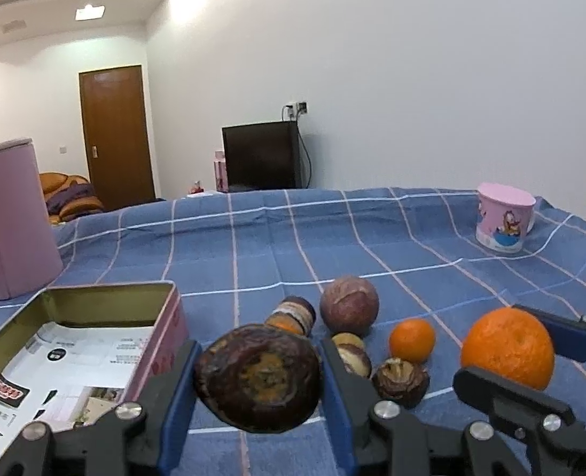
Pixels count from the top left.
Operator: For this image, determine the depth of the spot at pixel <127, 130>.
a: 8.01 m
b: 16.57 m
c: 3.87 m
Robot: c
Operator: checking depth order, the spot at pixel <301, 14> or the spot at pixel <56, 365> nearer the camera?
a: the spot at pixel <56, 365>
b: the spot at pixel <301, 14>
Robot: a
Operator: the camera and the spot at pixel <171, 41> more than 7 m apart?
a: No
b: Yes
Robot: a
Operator: What's the camera's distance to the spot at pixel <473, 289>?
a: 2.27 m
b: 0.61 m
c: 0.32 m
d: 1.18 m
Robot: c
